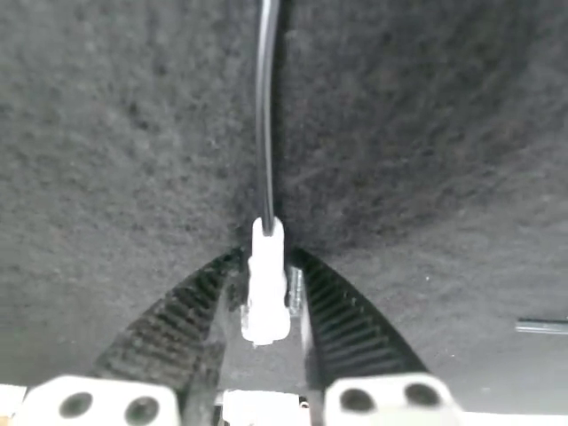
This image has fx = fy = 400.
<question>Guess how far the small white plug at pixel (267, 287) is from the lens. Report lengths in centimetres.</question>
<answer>Roughly 11.5 cm from the viewpoint.</answer>
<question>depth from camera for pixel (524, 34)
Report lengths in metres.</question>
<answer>Close to 0.069 m.</answer>
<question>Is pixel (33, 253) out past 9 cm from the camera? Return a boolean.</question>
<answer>True</answer>
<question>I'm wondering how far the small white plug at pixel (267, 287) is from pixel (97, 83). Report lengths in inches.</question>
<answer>Estimated: 2.7 in.</answer>
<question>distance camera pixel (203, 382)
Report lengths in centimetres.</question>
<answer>It's 8.8 cm away.</answer>
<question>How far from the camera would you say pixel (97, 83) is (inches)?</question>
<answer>Looks like 2.9 in.</answer>
